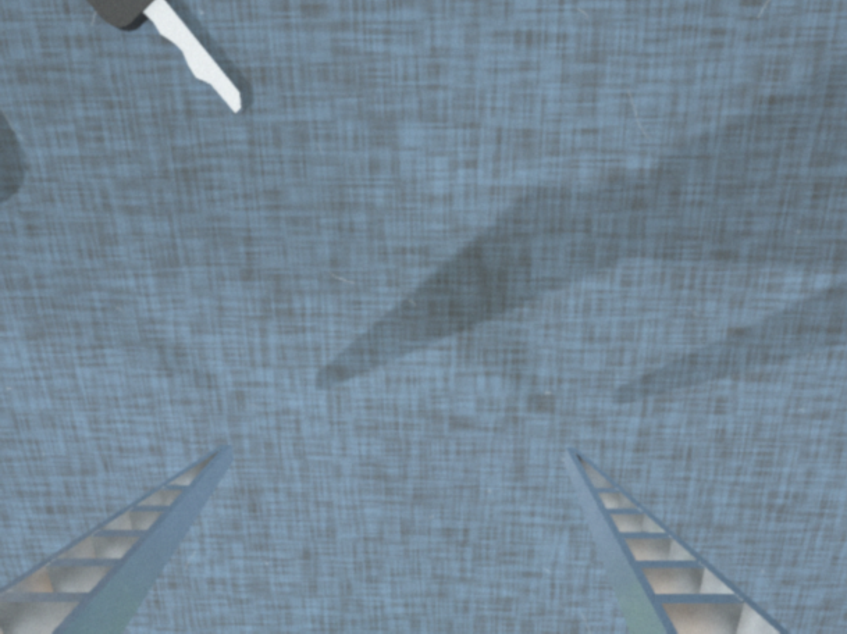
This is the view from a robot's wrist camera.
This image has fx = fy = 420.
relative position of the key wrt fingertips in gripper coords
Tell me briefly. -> 6.5 centimetres left, 12.1 centimetres up and 2.3 centimetres forward to get there.
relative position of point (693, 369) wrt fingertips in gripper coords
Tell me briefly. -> 9.2 centimetres right, 1.8 centimetres up and 1.6 centimetres forward to get there.
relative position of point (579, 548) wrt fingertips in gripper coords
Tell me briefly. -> 6.1 centimetres right, 5.0 centimetres down and 1.4 centimetres forward to get there.
